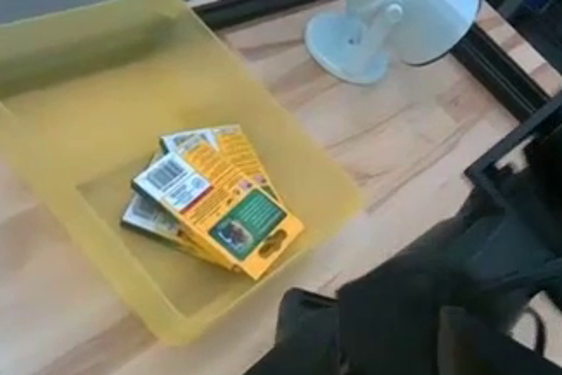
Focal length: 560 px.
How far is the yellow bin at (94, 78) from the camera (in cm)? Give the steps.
Actual size ≈ 19.6 cm
Edges: (53, 212), (238, 59)
Size in pixels = √((238 − 53)² + (212 − 59)²) = 240 px
Depth = focal length × actual size / size in pixels = 560 × 19.6 / 240 = 45.7 cm
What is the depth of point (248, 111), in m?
0.490
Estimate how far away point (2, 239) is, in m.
0.381
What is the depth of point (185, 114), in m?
0.501
